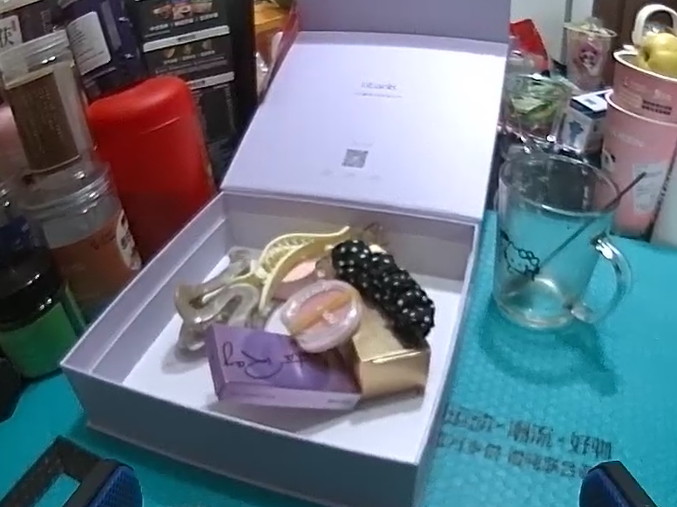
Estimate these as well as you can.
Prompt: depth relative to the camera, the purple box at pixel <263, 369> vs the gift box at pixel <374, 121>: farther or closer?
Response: Closer.

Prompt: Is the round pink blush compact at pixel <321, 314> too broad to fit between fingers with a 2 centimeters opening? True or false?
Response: True.

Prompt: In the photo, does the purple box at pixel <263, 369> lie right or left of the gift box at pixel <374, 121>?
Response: Left.

